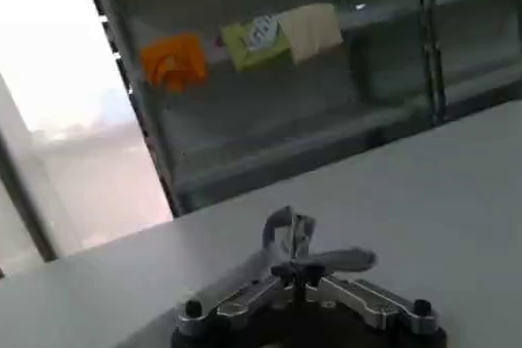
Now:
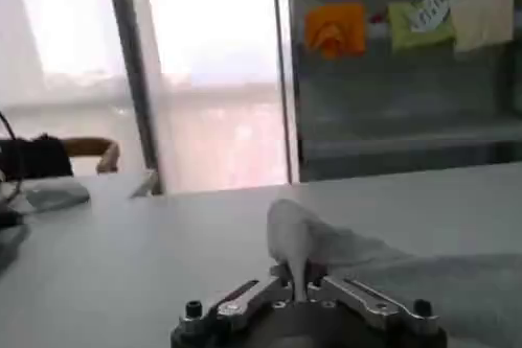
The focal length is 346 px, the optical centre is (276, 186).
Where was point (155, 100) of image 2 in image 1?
[22, 165]
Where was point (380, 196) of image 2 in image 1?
[197, 233]
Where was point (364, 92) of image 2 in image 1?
[235, 111]
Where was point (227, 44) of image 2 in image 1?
[87, 90]
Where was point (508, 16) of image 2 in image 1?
[333, 21]
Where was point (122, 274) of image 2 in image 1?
out of view
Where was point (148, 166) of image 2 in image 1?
[33, 235]
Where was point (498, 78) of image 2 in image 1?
[354, 74]
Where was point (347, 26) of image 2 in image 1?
[185, 57]
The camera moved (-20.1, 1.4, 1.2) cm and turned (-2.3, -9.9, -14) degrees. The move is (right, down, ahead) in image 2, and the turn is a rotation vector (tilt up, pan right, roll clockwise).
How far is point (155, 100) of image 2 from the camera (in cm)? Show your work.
Same point in image 1: (22, 165)
Lens distortion: small
Without the rotation = (22, 165) rotated by (2.3, 9.9, 14) degrees = (115, 105)
Disparity in x = 115 - 155 = -40 px
Pixels from centre = 115 - 276 = -161 px
Depth = (focal length * move right - pixels from centre * move ahead) / disparity = (346 * (-20.1) - (-161) * 1.2) / (-40) = (-6954.6 - (-193.2)) / (-40) = -6761.4 / (-40) = 169.0 cm
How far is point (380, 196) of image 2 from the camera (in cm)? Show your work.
Same point in image 1: (197, 233)
Lens distortion: small
Without the rotation = (197, 233) rotated by (2.3, 9.9, 14) degrees = (251, 205)
Disparity in x = 251 - 380 = -129 px
Pixels from centre = 251 - 276 = -25 px
Depth = (focal length * move right - pixels from centre * move ahead) / disparity = (346 * (-20.1) - (-25) * 1.2) / (-129) = (-6954.6 - (-30)) / (-129) = -6924.6 / (-129) = 53.7 cm
